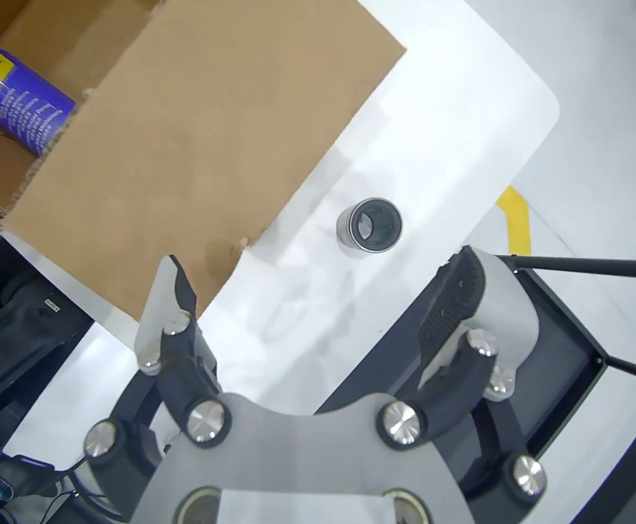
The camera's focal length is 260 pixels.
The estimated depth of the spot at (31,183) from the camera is 12.5 cm.
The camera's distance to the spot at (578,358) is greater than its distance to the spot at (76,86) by 34.8 cm.
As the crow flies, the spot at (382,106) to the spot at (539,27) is 142.4 cm.
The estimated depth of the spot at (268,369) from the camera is 31.6 cm.
